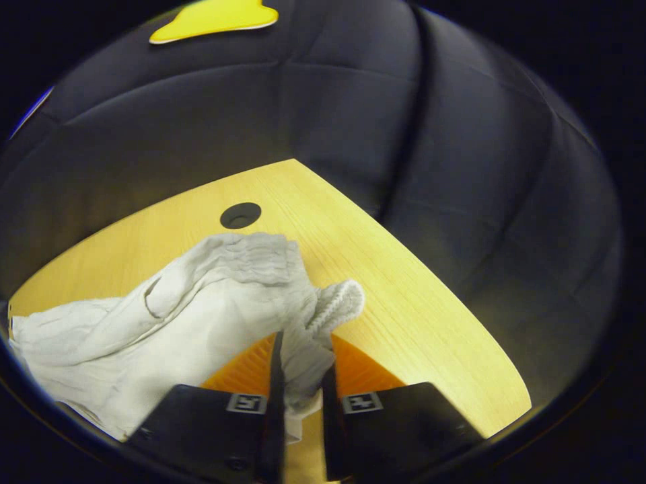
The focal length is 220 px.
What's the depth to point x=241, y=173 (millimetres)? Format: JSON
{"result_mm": 348}
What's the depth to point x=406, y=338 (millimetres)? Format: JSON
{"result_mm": 152}
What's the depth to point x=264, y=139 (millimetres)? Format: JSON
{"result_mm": 325}
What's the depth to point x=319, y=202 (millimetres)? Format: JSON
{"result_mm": 280}
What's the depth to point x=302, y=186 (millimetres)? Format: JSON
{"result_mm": 309}
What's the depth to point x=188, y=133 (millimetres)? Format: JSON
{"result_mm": 249}
